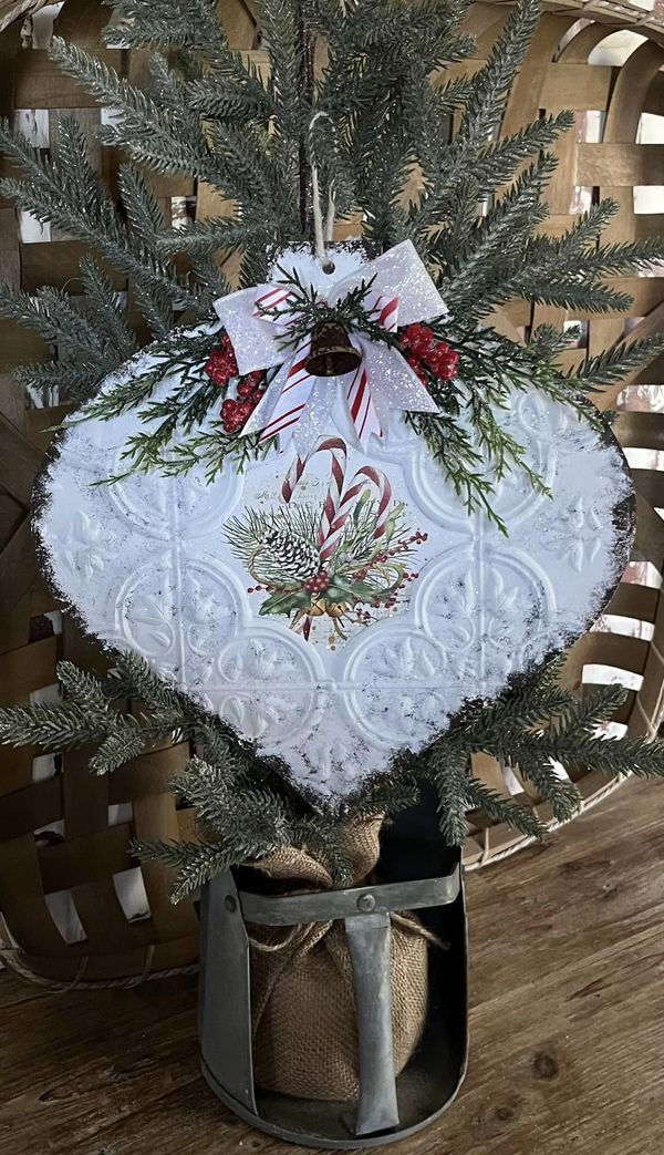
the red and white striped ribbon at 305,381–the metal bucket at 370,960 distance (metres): 0.301
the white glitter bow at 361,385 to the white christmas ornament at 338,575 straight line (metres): 0.100
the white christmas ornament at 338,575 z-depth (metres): 0.855
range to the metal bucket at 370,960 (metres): 0.844
